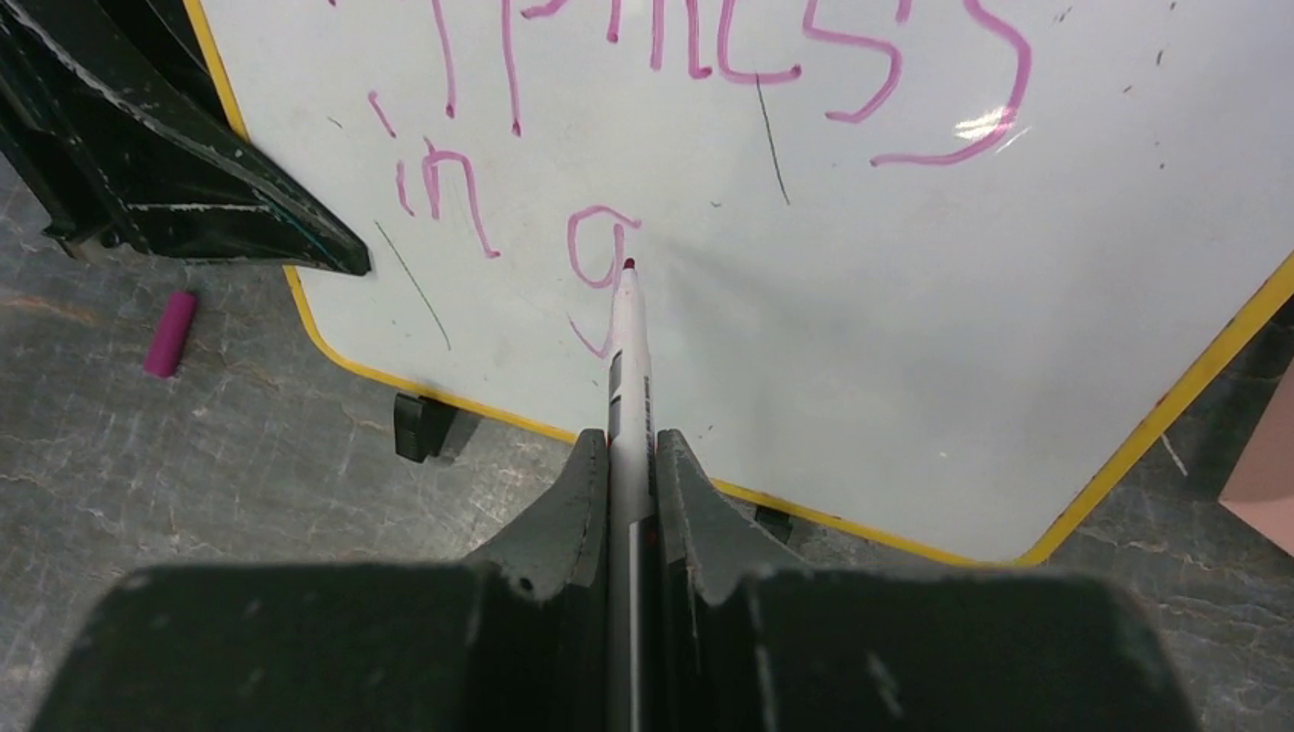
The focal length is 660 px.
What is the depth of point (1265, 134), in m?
0.140
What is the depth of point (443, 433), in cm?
28.9
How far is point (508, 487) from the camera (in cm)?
29.1
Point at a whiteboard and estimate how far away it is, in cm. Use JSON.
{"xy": [945, 290], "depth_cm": 18.7}
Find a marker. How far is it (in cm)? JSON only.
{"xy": [630, 438], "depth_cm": 13.1}
